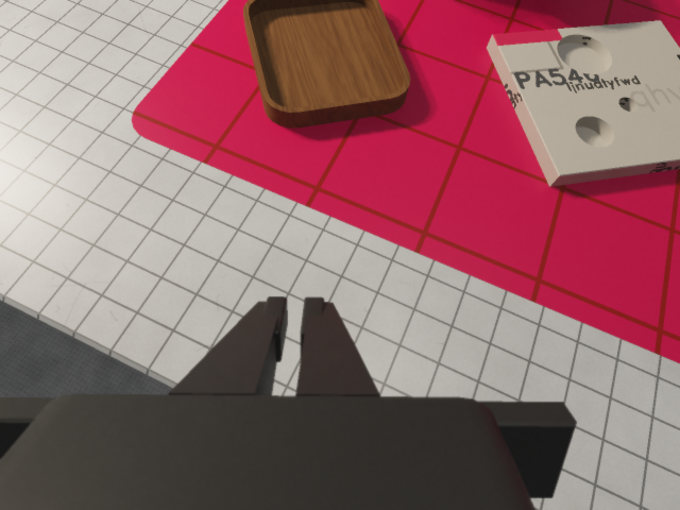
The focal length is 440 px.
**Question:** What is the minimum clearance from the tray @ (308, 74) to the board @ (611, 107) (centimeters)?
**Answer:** 6.0 centimeters

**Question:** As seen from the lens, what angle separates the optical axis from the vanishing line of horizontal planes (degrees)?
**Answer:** 65 deg

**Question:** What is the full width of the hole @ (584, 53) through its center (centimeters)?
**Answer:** 3.3 centimeters

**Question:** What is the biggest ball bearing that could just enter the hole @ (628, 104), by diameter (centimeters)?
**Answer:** 1.1 centimeters

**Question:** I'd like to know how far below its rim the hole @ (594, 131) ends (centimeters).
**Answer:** 0.9 centimeters

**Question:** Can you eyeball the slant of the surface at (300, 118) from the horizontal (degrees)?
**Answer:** 90 deg

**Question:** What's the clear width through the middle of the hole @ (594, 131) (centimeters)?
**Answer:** 2.1 centimeters

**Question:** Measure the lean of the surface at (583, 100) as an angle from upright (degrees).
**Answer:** 90 deg

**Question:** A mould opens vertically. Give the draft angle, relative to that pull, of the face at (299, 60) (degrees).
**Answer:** 90 deg

